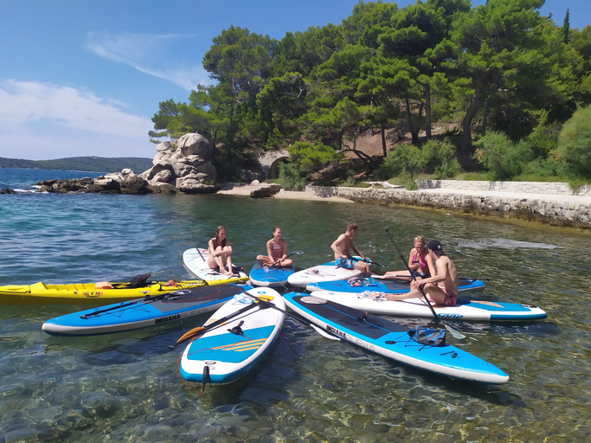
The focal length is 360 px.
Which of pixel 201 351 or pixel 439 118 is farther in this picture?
pixel 439 118

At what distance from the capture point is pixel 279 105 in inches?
1922

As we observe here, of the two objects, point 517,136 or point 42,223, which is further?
point 517,136

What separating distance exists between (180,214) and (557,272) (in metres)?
20.4

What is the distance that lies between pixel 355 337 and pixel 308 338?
901mm

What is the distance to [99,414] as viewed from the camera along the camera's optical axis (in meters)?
4.26

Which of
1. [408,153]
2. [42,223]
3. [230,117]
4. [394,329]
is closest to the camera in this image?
[394,329]

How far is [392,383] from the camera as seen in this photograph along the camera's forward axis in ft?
16.9

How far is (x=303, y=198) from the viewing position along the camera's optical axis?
36.3 m

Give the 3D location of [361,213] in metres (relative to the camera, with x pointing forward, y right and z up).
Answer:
(25.49, 4.57, 0.58)

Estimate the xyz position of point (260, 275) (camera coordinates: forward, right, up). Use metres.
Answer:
(9.21, -0.91, -1.38)

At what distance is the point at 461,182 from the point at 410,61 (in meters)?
14.0

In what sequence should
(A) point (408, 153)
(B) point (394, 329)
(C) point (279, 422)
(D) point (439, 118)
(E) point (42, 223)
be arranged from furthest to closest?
(D) point (439, 118) > (A) point (408, 153) > (E) point (42, 223) > (B) point (394, 329) > (C) point (279, 422)

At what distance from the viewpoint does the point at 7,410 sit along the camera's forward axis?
4.21 meters

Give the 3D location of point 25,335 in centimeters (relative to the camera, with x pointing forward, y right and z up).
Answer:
(608, -465, -196)

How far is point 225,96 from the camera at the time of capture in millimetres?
52478

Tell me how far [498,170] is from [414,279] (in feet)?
80.9

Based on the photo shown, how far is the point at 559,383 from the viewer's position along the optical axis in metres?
5.25

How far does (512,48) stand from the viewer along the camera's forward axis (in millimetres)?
31101

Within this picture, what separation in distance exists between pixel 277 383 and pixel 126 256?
8.81m

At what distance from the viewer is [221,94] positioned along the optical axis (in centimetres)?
5243

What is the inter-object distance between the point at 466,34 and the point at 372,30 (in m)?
11.1
